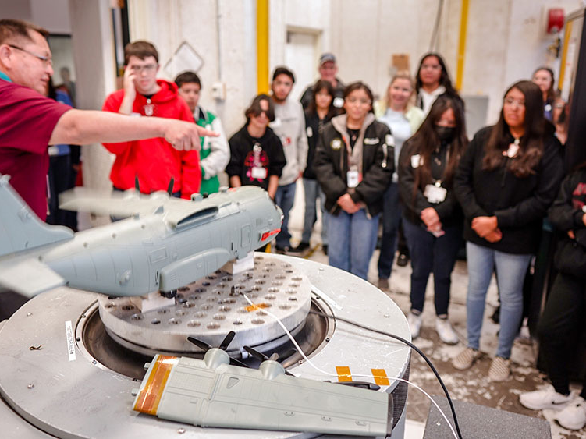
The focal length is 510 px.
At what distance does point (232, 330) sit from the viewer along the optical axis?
104 cm

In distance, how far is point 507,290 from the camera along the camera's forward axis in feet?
8.95

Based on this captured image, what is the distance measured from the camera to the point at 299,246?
4638 mm

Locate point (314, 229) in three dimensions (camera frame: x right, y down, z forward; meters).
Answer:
(0.22, 0.11, 5.35)

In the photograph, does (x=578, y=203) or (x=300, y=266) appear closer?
(x=300, y=266)

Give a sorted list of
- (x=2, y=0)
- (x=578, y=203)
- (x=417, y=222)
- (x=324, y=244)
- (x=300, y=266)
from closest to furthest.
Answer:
(x=300, y=266) → (x=578, y=203) → (x=417, y=222) → (x=324, y=244) → (x=2, y=0)

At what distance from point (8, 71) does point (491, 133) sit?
225cm

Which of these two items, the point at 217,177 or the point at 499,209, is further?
the point at 217,177

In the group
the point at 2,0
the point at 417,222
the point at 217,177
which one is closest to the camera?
the point at 417,222

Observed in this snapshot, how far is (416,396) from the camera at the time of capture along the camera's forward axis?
2526 millimetres

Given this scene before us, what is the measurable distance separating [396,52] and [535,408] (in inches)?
254

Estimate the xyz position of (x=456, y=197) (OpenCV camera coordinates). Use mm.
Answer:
(917, -123, 2902)

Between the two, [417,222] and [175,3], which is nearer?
[417,222]

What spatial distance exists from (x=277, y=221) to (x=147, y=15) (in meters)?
3.15

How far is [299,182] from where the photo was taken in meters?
8.27

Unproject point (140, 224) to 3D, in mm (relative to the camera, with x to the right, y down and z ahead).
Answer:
(-325, 10, 1059)

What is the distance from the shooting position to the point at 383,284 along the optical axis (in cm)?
389

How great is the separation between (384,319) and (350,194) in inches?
78.0

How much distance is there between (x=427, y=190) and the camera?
9.86 ft

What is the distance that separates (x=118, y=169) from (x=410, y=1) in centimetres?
626

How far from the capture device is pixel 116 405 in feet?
2.97

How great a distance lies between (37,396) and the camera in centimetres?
91

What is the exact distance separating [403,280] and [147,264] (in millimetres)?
3281
